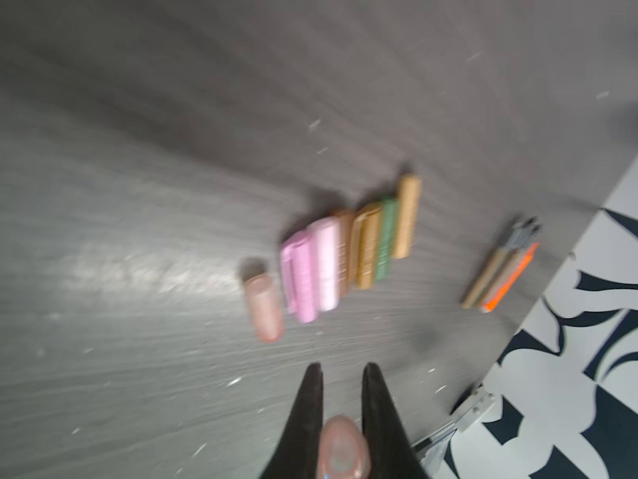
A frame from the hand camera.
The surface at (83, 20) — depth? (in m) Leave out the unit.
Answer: 0.078
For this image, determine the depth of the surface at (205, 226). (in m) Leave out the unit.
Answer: 0.123
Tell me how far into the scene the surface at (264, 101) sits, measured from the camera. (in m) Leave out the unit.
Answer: 0.110
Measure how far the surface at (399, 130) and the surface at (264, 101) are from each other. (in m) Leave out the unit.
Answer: 0.081
